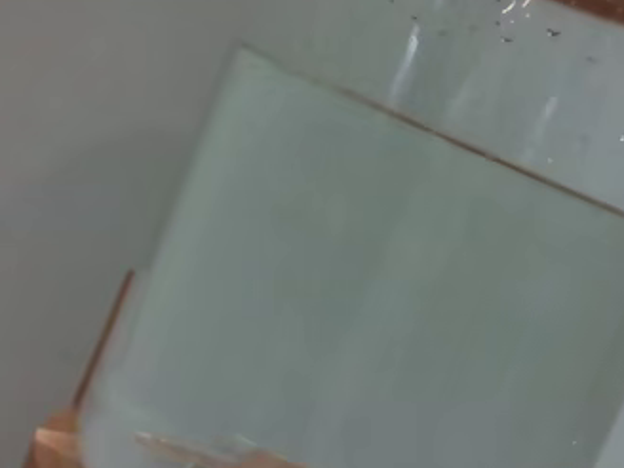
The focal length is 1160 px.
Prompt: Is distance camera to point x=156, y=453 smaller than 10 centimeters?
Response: no

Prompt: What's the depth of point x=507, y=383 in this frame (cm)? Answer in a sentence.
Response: Looking through the camera, point x=507, y=383 is about 29.0 centimeters away.

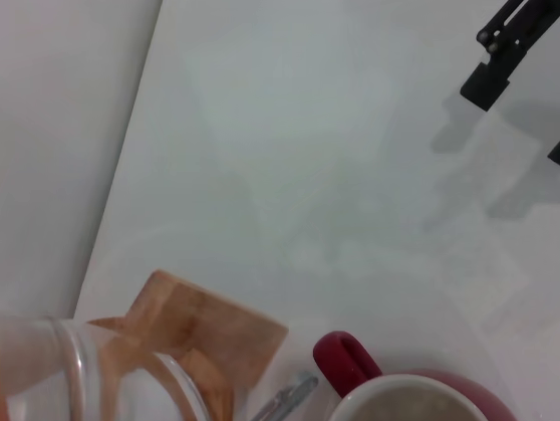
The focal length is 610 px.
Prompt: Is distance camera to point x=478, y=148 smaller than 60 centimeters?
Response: yes

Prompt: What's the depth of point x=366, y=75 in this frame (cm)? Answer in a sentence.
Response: Looking through the camera, point x=366, y=75 is about 36.6 centimeters away.

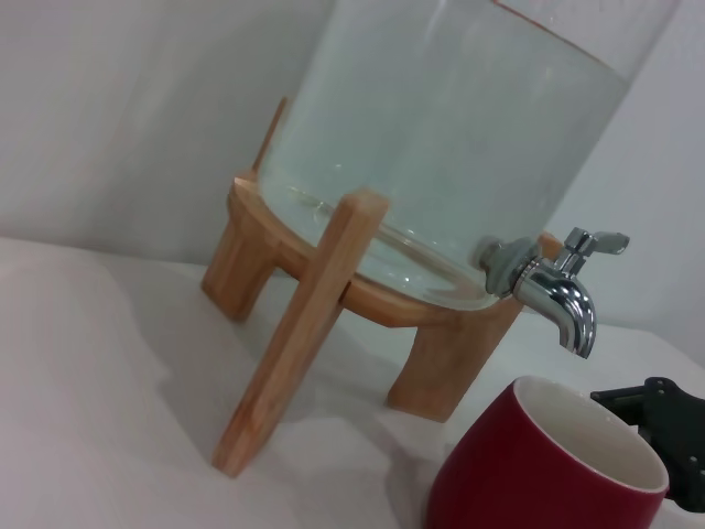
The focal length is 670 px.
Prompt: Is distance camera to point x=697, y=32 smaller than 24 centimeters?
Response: no

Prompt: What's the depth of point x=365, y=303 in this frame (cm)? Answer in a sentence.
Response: Looking through the camera, point x=365, y=303 is about 28.0 centimeters away.

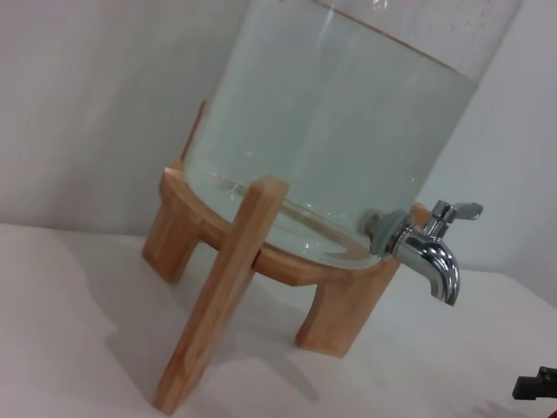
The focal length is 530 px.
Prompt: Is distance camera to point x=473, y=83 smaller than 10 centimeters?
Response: no

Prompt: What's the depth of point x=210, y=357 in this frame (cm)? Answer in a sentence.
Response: Looking through the camera, point x=210, y=357 is about 29.1 centimeters away.

